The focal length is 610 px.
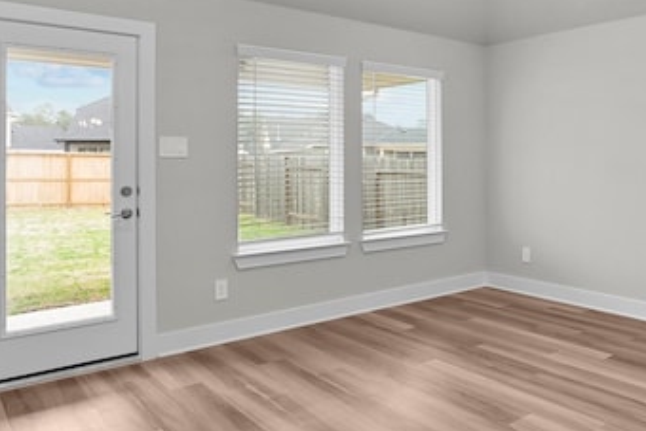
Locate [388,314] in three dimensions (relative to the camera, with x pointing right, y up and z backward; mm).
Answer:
(569, -811, -5140)

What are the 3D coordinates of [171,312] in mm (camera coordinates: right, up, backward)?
(-964, -624, -4403)

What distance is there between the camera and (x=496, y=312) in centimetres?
502

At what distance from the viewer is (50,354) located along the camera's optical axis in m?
4.04

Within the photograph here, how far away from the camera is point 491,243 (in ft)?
19.6

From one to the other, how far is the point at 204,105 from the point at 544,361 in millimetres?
2866

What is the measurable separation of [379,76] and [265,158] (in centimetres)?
129

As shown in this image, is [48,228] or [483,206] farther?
[483,206]

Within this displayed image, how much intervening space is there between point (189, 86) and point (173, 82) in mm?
105

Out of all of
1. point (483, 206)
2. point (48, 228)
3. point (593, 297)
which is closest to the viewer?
point (48, 228)

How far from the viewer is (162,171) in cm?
429

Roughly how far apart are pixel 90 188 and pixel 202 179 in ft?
2.29

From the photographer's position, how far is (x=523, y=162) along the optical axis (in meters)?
5.51

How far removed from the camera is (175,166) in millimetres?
4333

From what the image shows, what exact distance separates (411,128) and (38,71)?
9.74 feet

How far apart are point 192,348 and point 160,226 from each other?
0.86m

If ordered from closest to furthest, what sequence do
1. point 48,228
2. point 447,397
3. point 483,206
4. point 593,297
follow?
point 447,397
point 48,228
point 593,297
point 483,206

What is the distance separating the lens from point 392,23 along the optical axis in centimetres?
510

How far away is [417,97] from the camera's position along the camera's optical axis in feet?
18.1

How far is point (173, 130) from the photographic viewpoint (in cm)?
430

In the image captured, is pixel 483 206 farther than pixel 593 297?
Yes

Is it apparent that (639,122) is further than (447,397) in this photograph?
Yes

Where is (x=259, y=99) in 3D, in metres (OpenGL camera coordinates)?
(-0.46, 0.88, -4.66)
